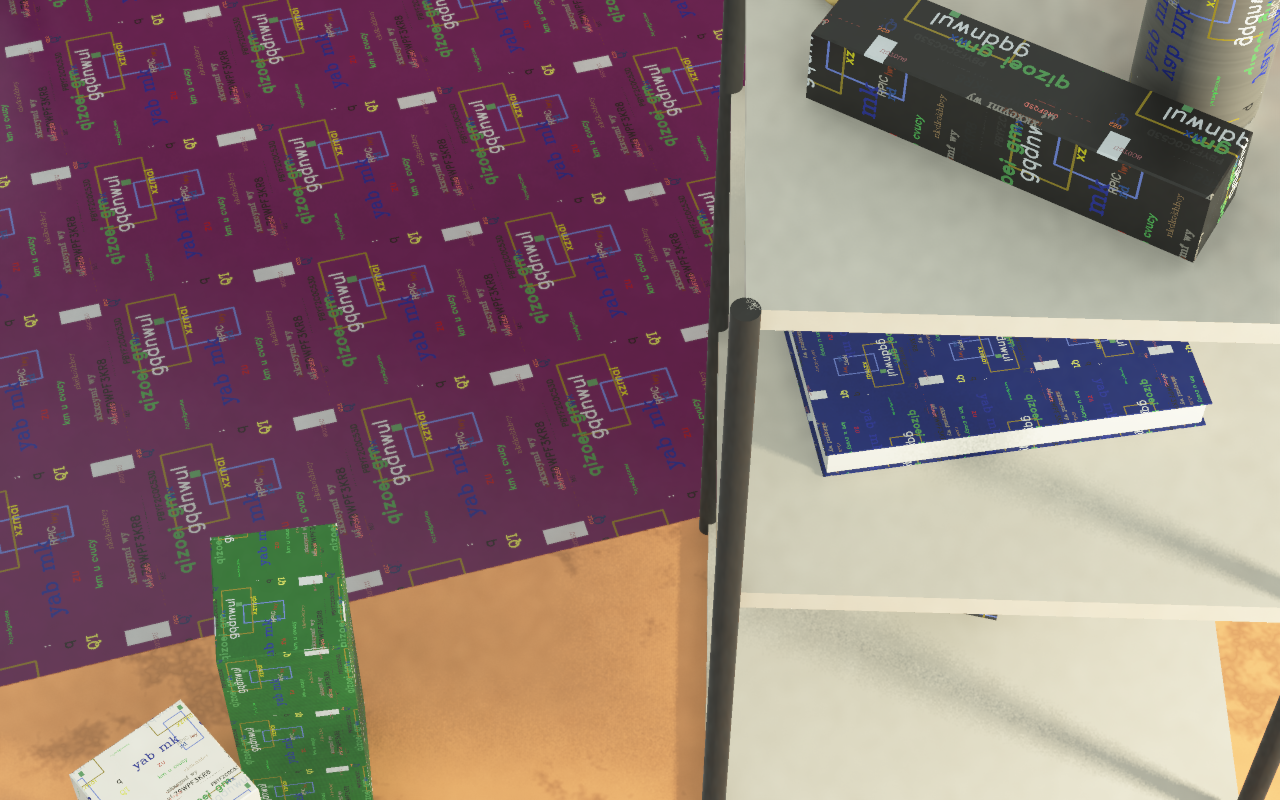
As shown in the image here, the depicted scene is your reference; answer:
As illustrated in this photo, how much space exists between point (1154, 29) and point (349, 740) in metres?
0.651

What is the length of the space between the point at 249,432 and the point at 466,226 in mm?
346

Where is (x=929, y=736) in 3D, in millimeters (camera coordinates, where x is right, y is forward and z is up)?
(148, 1272, -172)

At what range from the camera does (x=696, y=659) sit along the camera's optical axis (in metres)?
1.540

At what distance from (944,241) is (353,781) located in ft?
2.009

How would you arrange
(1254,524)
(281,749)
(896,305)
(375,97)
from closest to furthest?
(896,305), (1254,524), (281,749), (375,97)

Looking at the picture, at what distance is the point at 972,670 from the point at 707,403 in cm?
27.4

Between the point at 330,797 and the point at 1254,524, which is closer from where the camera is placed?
the point at 1254,524

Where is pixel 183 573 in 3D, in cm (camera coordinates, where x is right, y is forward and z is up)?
(-43.8, 238.6, -16.7)

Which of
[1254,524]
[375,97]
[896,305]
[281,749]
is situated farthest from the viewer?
[375,97]

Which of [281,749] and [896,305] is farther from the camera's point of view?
[281,749]

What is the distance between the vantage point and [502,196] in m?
2.691

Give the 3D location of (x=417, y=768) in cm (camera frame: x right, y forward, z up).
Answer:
(-13.3, 149.1, -22.1)

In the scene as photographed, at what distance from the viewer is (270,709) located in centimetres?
135.4

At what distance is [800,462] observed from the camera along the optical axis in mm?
1138

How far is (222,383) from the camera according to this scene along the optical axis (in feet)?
8.298

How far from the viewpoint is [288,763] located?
4.599 feet

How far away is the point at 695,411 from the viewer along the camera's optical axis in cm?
251.2

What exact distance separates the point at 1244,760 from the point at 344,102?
5.098 feet

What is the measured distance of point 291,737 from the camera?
1380 mm

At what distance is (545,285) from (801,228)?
1655mm

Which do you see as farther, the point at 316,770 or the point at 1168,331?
the point at 316,770

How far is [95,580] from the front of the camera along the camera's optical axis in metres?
2.380
